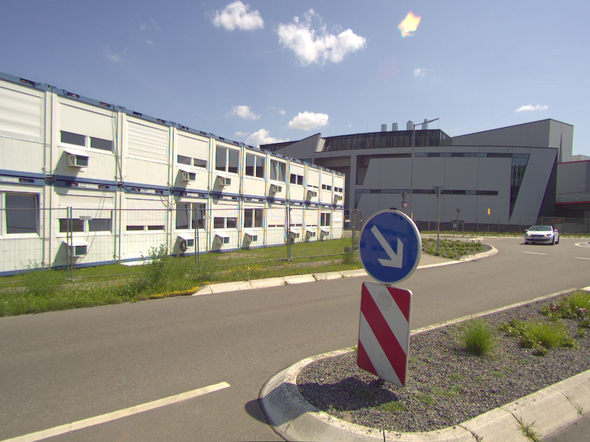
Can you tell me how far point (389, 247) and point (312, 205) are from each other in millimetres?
24305

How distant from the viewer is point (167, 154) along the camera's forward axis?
15.1 metres

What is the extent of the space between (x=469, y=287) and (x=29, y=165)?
12.5 meters

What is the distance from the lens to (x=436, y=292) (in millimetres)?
7889

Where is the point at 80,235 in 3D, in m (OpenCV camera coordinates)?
(-7.29, 0.48, 12.00)

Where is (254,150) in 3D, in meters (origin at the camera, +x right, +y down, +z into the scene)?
(-2.30, -3.84, 20.59)

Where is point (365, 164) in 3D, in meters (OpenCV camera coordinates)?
(12.85, -9.83, 67.04)

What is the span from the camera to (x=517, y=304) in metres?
6.42

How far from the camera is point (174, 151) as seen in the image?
1548 cm

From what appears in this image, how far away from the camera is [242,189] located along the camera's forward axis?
19.7 metres

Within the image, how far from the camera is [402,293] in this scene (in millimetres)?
7574

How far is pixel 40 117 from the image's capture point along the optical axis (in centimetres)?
1075

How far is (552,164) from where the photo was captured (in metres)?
74.3

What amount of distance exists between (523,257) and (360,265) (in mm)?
15186

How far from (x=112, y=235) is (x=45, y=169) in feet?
10.2

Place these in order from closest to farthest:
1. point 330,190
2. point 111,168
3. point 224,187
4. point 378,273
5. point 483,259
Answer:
point 378,273
point 111,168
point 483,259
point 224,187
point 330,190

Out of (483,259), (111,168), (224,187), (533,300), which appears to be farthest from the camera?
(224,187)

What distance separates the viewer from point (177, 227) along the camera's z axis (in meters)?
15.8

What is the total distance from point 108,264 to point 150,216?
9.43 ft

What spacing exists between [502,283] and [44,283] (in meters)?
10.2

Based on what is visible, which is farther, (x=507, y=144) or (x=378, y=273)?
(x=507, y=144)

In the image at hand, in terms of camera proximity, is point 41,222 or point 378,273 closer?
point 378,273

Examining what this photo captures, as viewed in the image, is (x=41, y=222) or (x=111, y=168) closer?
(x=41, y=222)
